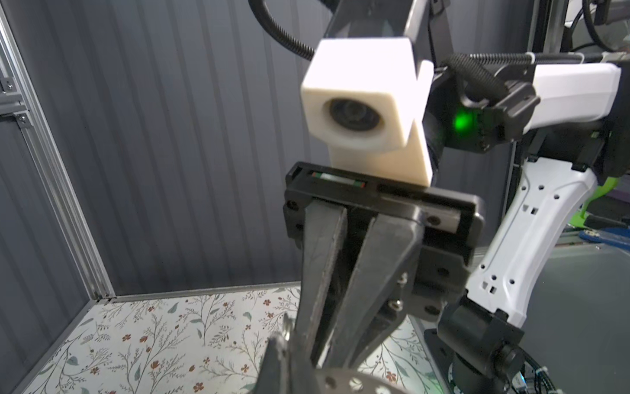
From where this photo was taken, how far away is the spot at (139, 95), in m? Answer: 0.554
I'd like the distance from the camera to the spot at (280, 260). Measure in m. Answer: 0.727
If I'm looking through this camera, how far away is the spot at (170, 50), in m? Answer: 0.527
Is the spot at (97, 374) more remote from the camera than the spot at (365, 262)? Answer: Yep.
need distance the spot at (365, 262) to the spot at (397, 314)
Measure in m. Answer: 0.042
distance the spot at (170, 50) and the spot at (280, 260)
Measure in m. Answer: 0.497
Say the depth of the spot at (567, 328). Measure in m. Answer: 0.558
What distance is the spot at (397, 314) from the camera at, in m? Answer: 0.155
